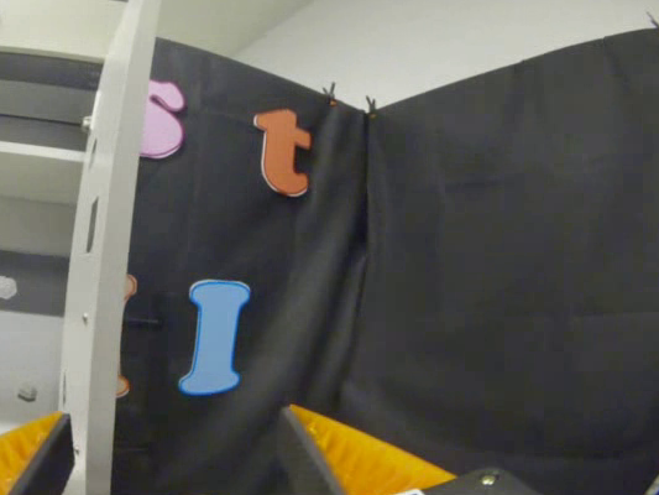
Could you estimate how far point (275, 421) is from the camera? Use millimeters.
Point (275, 421) sits about 913mm away.
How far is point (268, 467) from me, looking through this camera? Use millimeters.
The camera is 906mm from point (268, 467).
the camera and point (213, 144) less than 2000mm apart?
yes
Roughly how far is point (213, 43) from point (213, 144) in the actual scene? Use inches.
Best guess: 79.6in.
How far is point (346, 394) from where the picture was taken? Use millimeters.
Somewhere near 996mm.
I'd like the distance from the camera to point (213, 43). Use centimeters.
233.8cm from the camera.
